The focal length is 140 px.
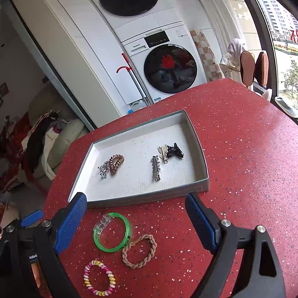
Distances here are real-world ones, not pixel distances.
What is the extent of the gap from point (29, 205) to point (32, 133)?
128.6cm

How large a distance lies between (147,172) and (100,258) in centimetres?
19.0

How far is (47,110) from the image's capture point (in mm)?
1216

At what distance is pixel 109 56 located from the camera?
1052mm

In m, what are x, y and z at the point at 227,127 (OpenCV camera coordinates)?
(0.177, -0.049, 0.281)

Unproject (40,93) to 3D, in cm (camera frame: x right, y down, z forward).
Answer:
(-129.0, -71.1, 124.6)

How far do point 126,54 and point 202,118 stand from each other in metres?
1.079

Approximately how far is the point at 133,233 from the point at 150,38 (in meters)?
1.306

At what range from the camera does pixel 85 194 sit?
304 millimetres

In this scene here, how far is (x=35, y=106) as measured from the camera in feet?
4.181

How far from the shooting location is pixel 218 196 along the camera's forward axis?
19.0cm

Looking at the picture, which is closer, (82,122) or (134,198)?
(134,198)

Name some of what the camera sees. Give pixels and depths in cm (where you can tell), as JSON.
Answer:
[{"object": "braided tan band", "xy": [152, 243]}, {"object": "red table", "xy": [253, 160], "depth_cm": 19.8}, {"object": "grey tray", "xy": [204, 183], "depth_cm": 18.8}, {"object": "multicoloured spiral band", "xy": [111, 278]}, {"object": "green bangle", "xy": [126, 226]}]

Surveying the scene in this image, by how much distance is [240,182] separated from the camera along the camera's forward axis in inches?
7.37

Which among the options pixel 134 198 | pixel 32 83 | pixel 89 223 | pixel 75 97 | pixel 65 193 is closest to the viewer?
pixel 134 198

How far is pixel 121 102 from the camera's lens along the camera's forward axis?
4.254 feet

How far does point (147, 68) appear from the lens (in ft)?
3.676

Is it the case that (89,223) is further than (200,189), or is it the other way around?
(89,223)
